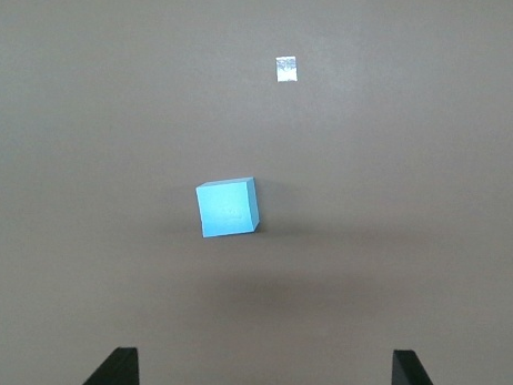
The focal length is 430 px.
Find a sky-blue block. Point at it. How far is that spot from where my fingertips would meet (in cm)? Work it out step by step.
Where the fingertips would meet: at (267, 358), depth ~ 16.4 cm
Sky-blue block: at (228, 201), depth ~ 50.1 cm
Ahead = object depth - fingertip depth = 50.1 - 16.4 = 33.7 cm
Right of the fingertips ~ -6.7 cm
Down from the fingertips ~ -5.6 cm
Straight-line distance = sqrt(ahead**2 + right**2 + down**2) = sqrt(33.7**2 + (-6.7)**2 + (-5.6)**2) = 34.8 cm
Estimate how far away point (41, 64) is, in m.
0.538
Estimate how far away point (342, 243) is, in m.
0.566
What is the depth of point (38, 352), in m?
0.601
